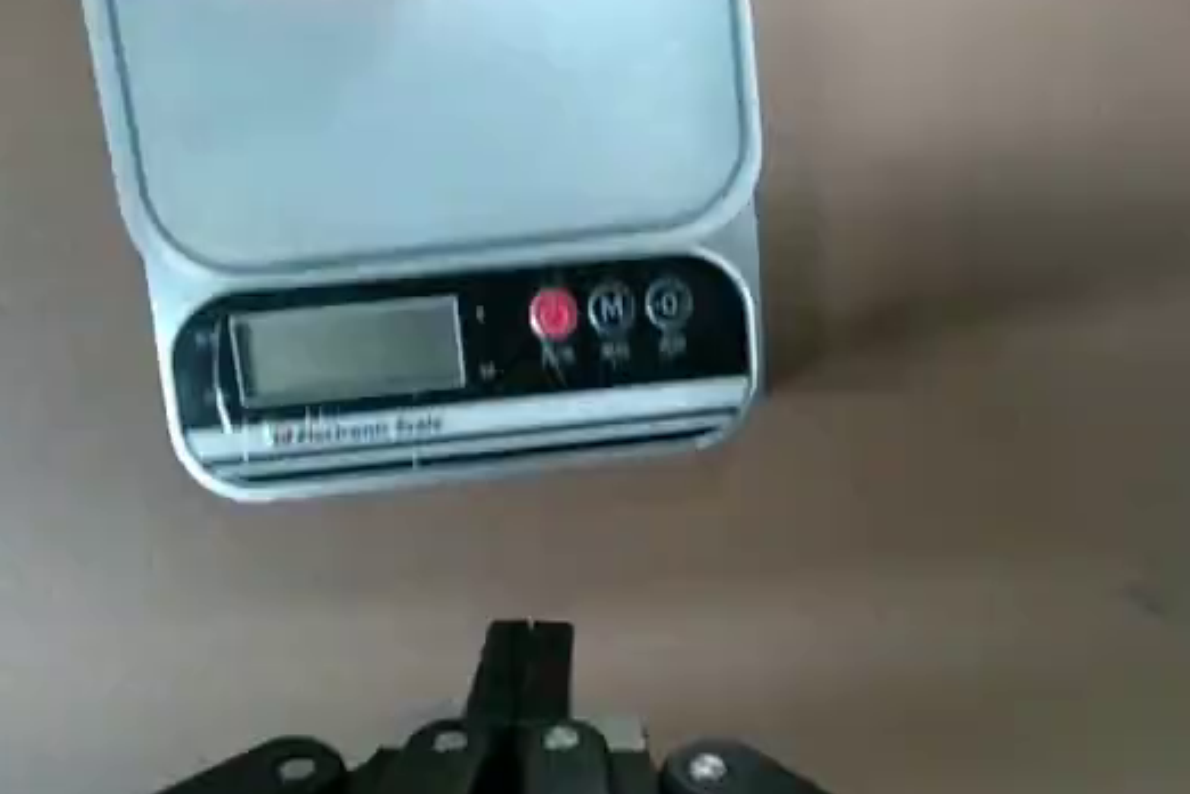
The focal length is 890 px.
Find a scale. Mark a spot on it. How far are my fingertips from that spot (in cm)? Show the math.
Where the fingertips would meet: pixel (533, 669), depth ≈ 15.6 cm
Scale: pixel (443, 96), depth ≈ 19.6 cm
Forward = object depth - fingertip depth = 19.6 - 15.6 = 4.0 cm
Right of the fingertips ≈ -2.2 cm
Down from the fingertips ≈ -11.4 cm
Total distance = √(forward² + right² + down²) = √(4.0² + (-2.2)² + (-11.4)²) = 12.3 cm
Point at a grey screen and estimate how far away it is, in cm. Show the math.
Position in the image: (352, 350)
Opposite edges: (238, 362), (461, 341)
Size in pixels = √((461 - 238)² + (362 - 341)²) = 224 px
True size ≈ 5.4 cm
Depth = focal length · true size / size in pixels = 890 · 5.4 / 224 = 21.5 cm
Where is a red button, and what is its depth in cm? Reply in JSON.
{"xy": [552, 313], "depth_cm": 22.1}
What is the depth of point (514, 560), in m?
0.25
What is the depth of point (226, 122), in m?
0.19
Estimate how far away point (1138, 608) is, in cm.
27.4
